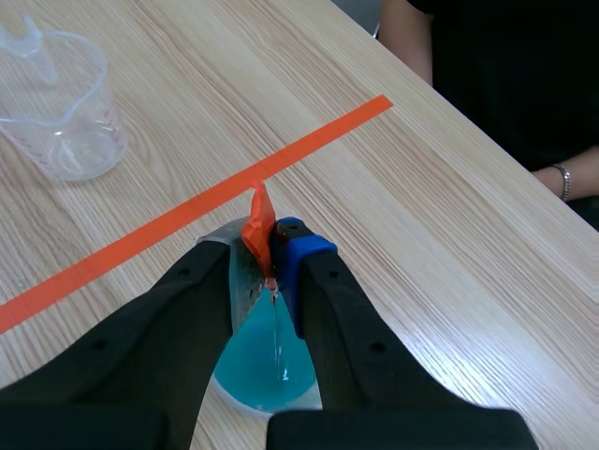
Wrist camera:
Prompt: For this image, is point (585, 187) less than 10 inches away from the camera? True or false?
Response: False.

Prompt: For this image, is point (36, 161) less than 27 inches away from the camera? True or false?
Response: True.

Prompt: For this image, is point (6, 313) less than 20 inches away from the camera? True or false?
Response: True.

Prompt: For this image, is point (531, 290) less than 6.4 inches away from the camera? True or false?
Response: False.

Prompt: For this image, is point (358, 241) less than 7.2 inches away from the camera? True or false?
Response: False.

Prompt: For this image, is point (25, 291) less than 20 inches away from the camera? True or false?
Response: True.

